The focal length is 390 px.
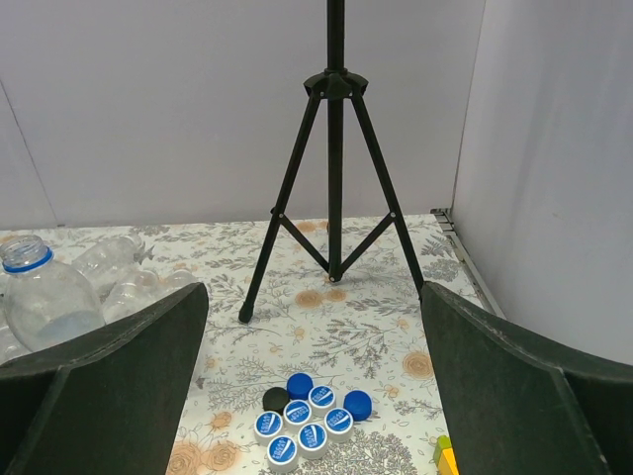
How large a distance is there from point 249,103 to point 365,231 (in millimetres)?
304

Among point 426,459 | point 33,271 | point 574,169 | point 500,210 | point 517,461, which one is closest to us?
point 517,461

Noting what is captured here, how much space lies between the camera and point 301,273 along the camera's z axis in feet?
2.03

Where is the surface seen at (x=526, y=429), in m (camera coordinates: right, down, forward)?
(0.041, 0.036, 0.074)

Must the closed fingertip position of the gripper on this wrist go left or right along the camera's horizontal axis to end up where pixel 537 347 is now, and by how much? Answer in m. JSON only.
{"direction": "right", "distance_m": 0.049}

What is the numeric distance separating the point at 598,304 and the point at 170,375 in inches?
16.50

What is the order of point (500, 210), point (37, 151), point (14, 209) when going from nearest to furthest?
point (500, 210), point (37, 151), point (14, 209)

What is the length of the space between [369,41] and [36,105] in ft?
1.87

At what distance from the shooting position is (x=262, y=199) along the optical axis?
2.503 feet

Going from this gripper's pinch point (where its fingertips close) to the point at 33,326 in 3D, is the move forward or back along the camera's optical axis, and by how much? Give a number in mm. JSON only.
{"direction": "forward", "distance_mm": 144}

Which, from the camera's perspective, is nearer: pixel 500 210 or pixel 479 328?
pixel 479 328

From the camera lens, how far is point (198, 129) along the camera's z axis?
2.251 ft

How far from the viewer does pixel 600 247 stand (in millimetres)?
375

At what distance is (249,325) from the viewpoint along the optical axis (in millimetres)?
528

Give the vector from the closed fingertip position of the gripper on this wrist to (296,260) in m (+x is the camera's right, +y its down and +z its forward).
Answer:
(-0.033, 0.012, 0.498)

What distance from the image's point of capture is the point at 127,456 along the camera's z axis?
8.8 cm

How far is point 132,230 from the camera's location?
75.2cm

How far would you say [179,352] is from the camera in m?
0.12

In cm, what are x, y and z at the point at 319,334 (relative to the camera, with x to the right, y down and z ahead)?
(0.4, 12.1, 50.8)

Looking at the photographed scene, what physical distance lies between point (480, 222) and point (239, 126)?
44.5 centimetres

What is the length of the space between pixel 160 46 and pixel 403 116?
0.42 meters

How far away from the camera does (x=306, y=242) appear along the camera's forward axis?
0.53 metres

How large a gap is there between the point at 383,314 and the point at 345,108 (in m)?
0.36

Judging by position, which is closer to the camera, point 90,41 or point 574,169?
point 574,169

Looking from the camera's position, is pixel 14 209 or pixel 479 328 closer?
pixel 479 328

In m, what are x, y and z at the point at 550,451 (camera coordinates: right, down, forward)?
(0.041, 0.037, 0.068)

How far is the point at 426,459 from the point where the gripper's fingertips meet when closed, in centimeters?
30.9
